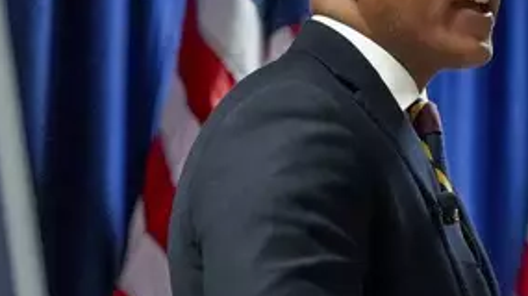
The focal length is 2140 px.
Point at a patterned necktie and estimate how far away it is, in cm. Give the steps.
Position in the image: (430, 137)
Edges: (419, 100), (449, 191)
Size in pixels = √((449 − 419)² + (191 − 100)²) = 96 px
Physical size ≈ 8.6 cm
Distance = focal length × physical size / size in pixels = 2140 × 8.6 / 96 = 191.7 cm
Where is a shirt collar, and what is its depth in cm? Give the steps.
Position in the image: (380, 63)
Edges: (314, 15), (417, 98)
Size in pixels = √((417 − 314)² + (98 − 15)²) = 132 px
Physical size ≈ 11.7 cm
Distance = focal length × physical size / size in pixels = 2140 × 11.7 / 132 = 189.7 cm
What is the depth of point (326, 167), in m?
1.735
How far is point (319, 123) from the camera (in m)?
1.756
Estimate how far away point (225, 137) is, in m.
1.778
